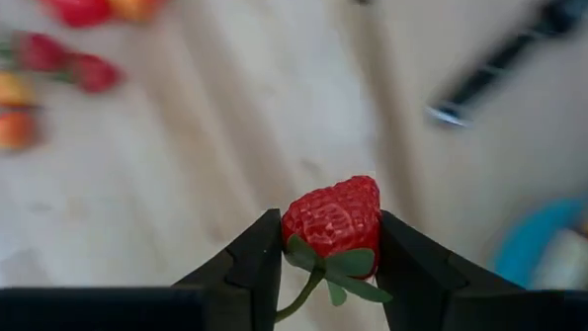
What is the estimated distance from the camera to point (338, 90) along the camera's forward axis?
0.278m

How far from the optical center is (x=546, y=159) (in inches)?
9.07

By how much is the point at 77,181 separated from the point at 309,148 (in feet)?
0.657

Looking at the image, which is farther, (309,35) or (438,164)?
(309,35)

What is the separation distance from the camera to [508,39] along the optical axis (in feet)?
0.751

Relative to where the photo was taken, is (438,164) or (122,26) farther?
(122,26)

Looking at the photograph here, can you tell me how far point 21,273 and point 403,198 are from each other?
0.331 meters

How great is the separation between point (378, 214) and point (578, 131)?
231 mm

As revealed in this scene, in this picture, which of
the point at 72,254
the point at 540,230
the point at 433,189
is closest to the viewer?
the point at 540,230

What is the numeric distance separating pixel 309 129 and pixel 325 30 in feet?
0.291

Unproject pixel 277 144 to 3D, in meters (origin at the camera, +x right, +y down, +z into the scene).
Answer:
(-0.014, -0.018, 0.276)

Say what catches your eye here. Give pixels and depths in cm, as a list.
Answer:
- strawberry (333, 218): 9.0 cm

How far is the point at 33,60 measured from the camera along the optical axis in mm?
251

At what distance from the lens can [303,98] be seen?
10.93 inches

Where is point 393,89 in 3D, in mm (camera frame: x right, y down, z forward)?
(74, -56, 236)

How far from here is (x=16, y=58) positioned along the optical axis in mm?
252

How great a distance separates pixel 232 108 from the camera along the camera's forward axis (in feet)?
0.908

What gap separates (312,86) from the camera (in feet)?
0.912
